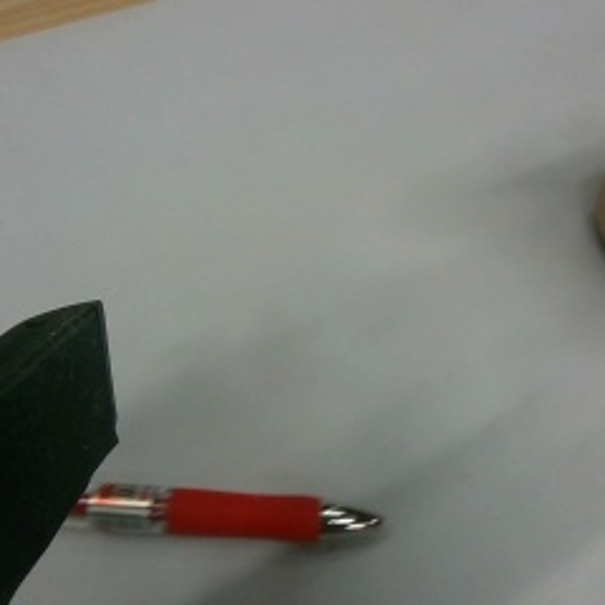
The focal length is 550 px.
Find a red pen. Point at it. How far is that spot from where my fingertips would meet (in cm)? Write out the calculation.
Where the fingertips would meet: pixel (377, 334), depth: about 11.2 cm
Red pen: pixel (228, 515), depth: about 13.7 cm
Ahead = object depth - fingertip depth = 13.7 - 11.2 = 2.5 cm
Right of the fingertips: about -3.5 cm
Down from the fingertips: about 4.7 cm
Straight-line distance = sqrt(ahead^2 + right^2 + down^2) = sqrt(2.5^2 + (-3.5)^2 + 4.7^2) = 6.4 cm
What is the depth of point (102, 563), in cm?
13.8
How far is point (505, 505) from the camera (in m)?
0.15
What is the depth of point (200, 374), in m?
0.17
